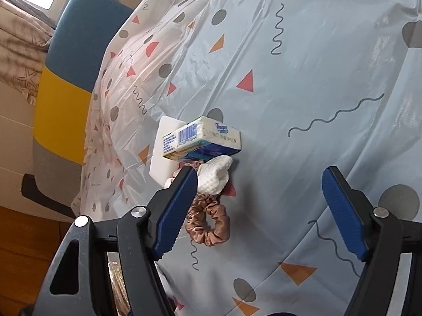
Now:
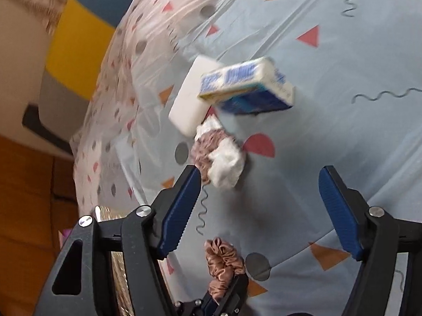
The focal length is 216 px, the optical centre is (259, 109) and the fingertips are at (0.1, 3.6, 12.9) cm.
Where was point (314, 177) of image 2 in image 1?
[269, 207]
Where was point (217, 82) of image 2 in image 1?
[174, 143]
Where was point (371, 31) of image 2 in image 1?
[297, 64]
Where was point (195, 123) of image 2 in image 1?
[170, 176]
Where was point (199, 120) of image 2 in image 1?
[174, 173]
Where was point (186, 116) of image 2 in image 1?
[162, 172]
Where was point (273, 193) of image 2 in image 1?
[240, 225]
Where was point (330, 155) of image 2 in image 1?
[278, 186]
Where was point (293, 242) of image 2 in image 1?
[265, 264]
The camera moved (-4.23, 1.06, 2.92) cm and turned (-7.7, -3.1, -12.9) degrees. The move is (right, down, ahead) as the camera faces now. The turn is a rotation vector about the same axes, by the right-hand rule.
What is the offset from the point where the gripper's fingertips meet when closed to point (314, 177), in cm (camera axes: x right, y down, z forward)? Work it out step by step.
Same point in image 1: (269, 207)
Lens distortion: too large to triangulate
Depth ≈ 16.3 cm
Right of the camera ≈ 4.4 cm
Down from the camera ≈ 5.5 cm
From the fingertips = (right, down, depth) - fingertips = (4.4, 5.5, 16.3) - (0.1, 3.6, 12.9) = (4.3, 1.9, 3.4) cm
Between the fingers? no
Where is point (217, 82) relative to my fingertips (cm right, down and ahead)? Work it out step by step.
Same point in image 1: (174, 143)
Lens distortion: too large to triangulate
Depth ≈ 18.5 cm
Right of the camera = (x - centre x) × depth / focal length = (217 - 259) × 18.5 / 216 = -3.6 cm
Down from the camera = (y - centre y) × depth / focal length = (82 - 109) × 18.5 / 216 = -2.3 cm
From the fingertips = (right, down, depth) - fingertips = (-3.6, -2.3, 18.5) - (0.1, 3.6, 12.9) = (-3.7, -5.9, 5.6) cm
Between the fingers? no
